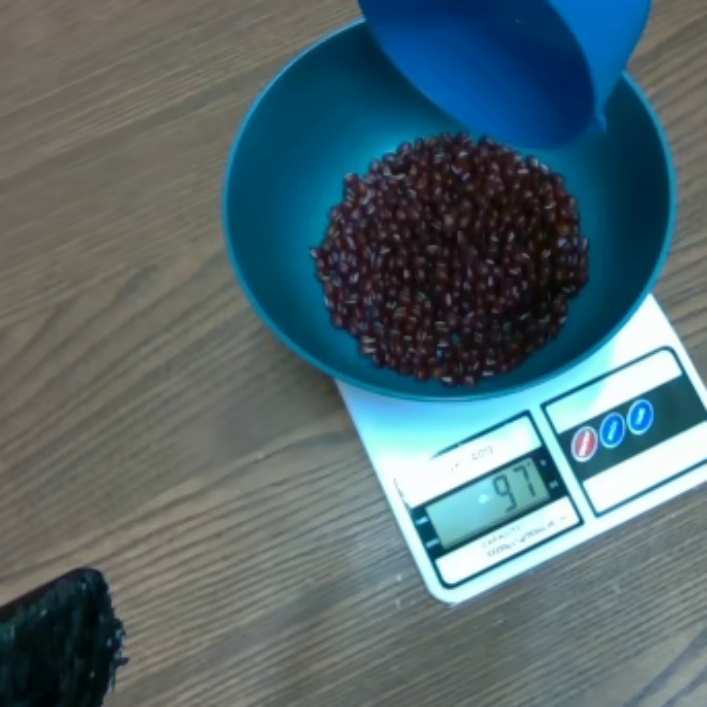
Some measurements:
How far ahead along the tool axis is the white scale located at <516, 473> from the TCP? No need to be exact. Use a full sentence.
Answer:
Along the tool axis, the white scale located at <516, 473> sits beyond the tool tip by 18 cm.
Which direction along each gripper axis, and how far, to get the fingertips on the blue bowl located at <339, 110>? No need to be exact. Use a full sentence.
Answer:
You'd move 5 cm to the left, 5 cm up and 24 cm forward.
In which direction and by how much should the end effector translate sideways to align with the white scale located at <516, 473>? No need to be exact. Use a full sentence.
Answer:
Lining my fingers up with the white scale located at <516, 473> takes a sideways move of 3 cm to the right.
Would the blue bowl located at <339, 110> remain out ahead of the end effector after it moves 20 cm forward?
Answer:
yes
